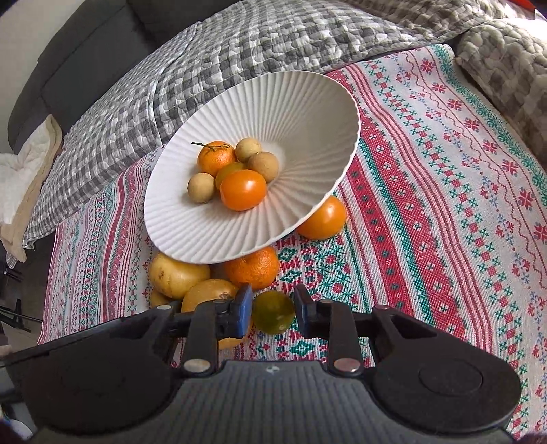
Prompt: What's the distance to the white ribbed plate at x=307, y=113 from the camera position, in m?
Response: 0.21 metres.

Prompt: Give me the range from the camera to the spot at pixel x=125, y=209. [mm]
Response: 315 millimetres.

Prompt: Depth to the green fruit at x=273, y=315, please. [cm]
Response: 13 centimetres.

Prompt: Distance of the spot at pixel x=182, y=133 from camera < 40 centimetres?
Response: Yes.

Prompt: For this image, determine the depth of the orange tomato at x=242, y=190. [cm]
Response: 18 centimetres.

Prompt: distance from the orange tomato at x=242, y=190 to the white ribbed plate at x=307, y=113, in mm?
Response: 94 millimetres.

